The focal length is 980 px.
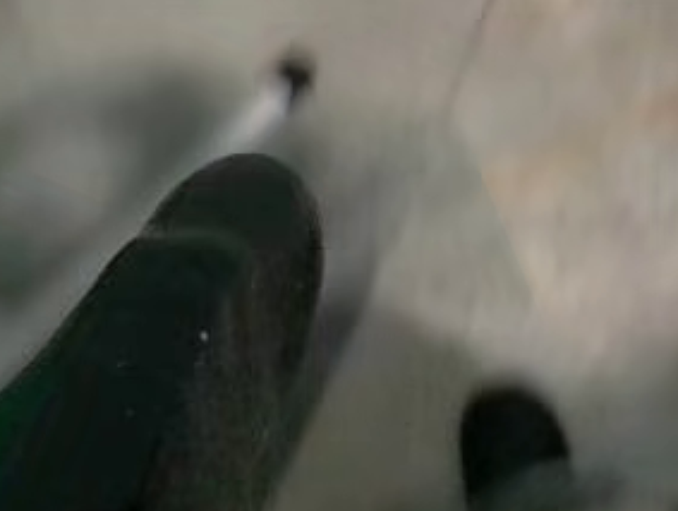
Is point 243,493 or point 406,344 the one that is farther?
point 406,344

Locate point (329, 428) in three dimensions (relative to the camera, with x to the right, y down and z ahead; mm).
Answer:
(-4, 110, 655)

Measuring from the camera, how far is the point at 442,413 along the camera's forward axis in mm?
641

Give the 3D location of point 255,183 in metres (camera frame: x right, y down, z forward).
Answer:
(-0.008, -0.007, 0.098)

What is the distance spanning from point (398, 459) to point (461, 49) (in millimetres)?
272

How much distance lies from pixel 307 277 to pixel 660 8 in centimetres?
58.3

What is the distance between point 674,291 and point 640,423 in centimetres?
8.7

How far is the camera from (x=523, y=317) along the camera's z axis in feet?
2.07

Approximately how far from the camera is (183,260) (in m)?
0.08

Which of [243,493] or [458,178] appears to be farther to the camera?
[458,178]

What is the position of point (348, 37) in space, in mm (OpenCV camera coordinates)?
(6, -149, 657)

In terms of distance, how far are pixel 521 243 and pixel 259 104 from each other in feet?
0.63

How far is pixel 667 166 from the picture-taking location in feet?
2.01

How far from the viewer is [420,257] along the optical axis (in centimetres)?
64.5

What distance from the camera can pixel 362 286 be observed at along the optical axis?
2.141 feet

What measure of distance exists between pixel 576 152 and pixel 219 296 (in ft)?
1.91

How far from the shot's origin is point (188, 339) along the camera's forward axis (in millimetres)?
70

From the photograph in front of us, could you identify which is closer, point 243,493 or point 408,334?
point 243,493

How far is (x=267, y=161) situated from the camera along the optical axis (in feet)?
0.34

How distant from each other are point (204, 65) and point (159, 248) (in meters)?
0.62

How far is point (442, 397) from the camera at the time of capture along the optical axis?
2.104 feet
